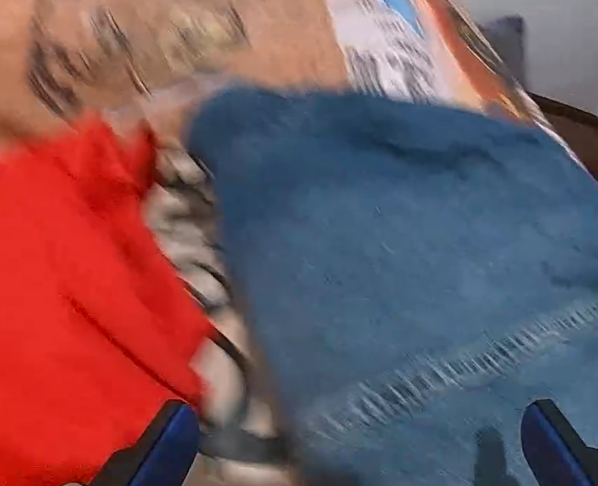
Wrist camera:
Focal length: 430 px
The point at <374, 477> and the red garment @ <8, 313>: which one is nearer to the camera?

the point at <374, 477>

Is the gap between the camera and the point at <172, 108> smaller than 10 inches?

no

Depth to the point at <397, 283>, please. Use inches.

roughly 6.7 inches

